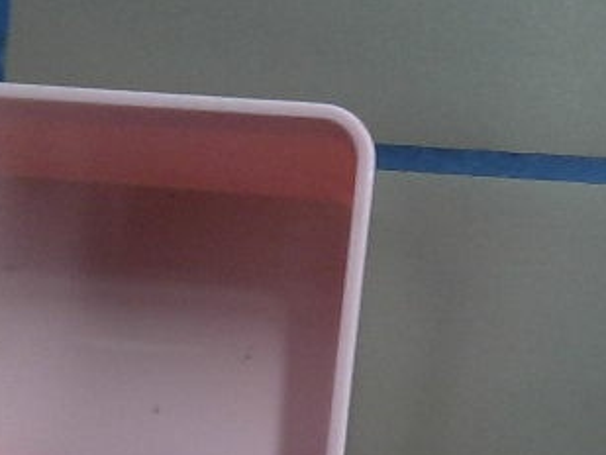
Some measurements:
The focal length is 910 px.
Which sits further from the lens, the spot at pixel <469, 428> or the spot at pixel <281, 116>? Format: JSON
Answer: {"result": "spot at pixel <469, 428>"}
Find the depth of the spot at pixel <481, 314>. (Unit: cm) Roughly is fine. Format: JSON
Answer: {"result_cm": 34}
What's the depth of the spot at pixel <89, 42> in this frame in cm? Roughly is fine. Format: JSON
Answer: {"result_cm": 37}
